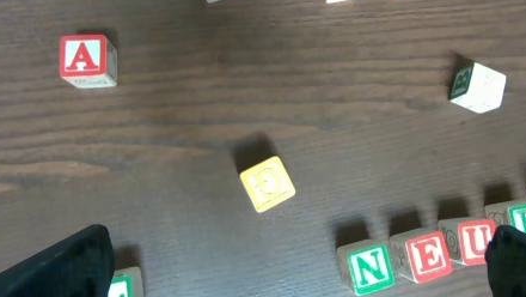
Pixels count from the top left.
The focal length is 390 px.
[request] Before the grasp: does the yellow-faced cube at (268, 186) fit within a 0.044 m grip aperture?
[reply] Yes
